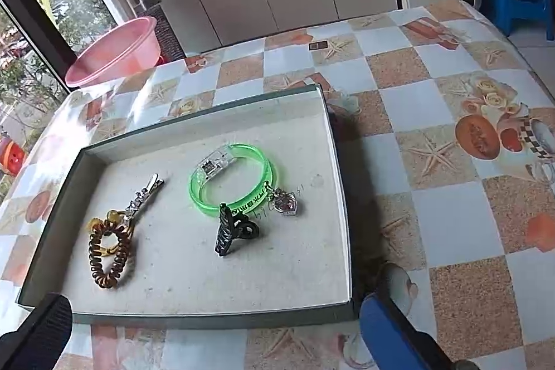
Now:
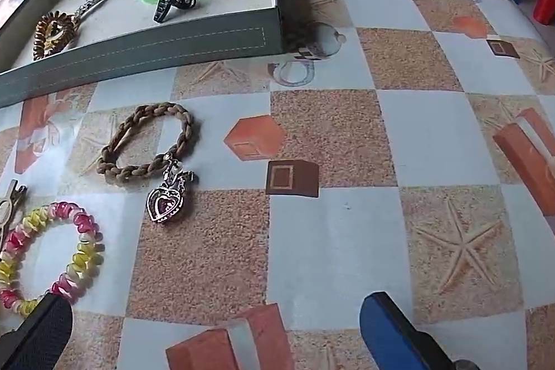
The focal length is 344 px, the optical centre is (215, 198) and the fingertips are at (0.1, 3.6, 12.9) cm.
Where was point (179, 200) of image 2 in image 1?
out of view
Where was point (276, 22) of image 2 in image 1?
[349, 308]
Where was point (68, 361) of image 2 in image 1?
out of view
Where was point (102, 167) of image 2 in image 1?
out of view
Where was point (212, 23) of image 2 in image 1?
[284, 311]
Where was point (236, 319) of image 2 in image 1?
out of view
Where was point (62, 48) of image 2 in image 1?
[121, 271]
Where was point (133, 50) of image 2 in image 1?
[203, 316]
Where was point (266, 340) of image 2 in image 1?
out of view
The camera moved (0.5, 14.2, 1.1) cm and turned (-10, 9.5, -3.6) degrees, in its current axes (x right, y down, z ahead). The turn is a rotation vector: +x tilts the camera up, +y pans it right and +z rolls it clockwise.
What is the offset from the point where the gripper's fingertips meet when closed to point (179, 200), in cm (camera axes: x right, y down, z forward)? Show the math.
Same point in image 1: out of view, so can't triangulate
Depth by eye ≈ 16.6 cm
Right of the camera = (x - centre x) · depth / focal length = (179 - 215) · 16.6 / 344 = -1.7 cm
Down from the camera = (y - centre y) · depth / focal length = (200 - 198) · 16.6 / 344 = 0.1 cm
Offset = (right, down, depth) - fingertips = (-1.7, 0.1, 16.6) - (0.1, 3.6, 12.9) = (-1.8, -3.5, 3.7) cm
Would closing now pinch that exact spot? no
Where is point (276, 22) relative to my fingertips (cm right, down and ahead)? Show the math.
Same point in image 1: (349, 308)
Lens distortion: too large to triangulate
Depth by eye ≈ 18.7 cm
Right of the camera ≈ 3.8 cm
Down from the camera ≈ -10.8 cm
Offset = (right, down, depth) - fingertips = (3.8, -10.8, 18.7) - (0.1, 3.6, 12.9) = (3.7, -14.4, 5.8) cm
Would closing now pinch that exact spot? no
